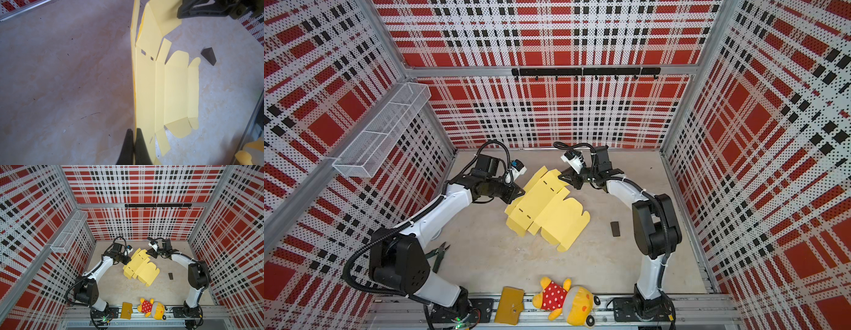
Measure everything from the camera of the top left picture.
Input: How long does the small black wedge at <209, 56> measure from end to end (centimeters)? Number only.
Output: 6.5
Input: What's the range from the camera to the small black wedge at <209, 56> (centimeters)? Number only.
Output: 34.0
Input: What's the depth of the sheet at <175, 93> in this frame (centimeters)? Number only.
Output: 26.3
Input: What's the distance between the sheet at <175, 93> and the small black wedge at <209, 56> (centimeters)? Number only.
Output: 21.0
